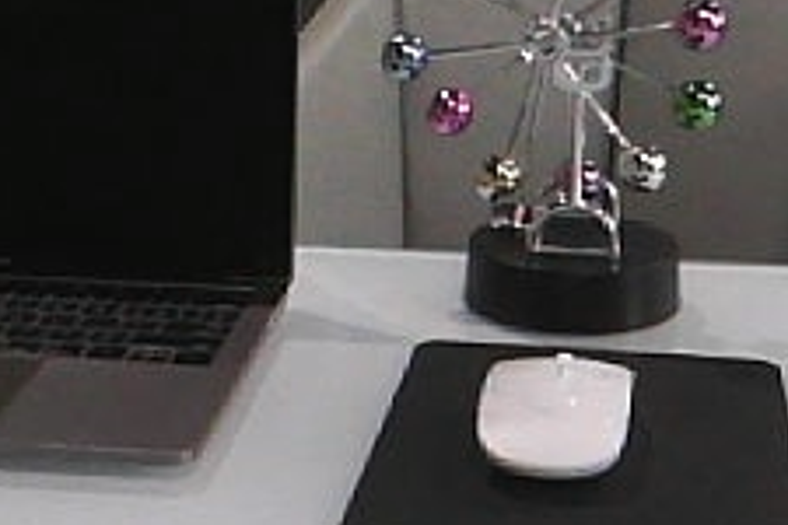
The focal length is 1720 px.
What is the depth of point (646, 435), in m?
0.695
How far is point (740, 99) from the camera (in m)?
1.029
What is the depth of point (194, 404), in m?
0.703
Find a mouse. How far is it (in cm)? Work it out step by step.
Location: (555, 411)
Edges: (478, 416), (628, 416)
Apparent size = 628 - 478 = 150 px
True size ≈ 5.7 cm
Distance from the camera = focal length · true size / apparent size = 1720 · 5.7 / 150 = 65.4 cm
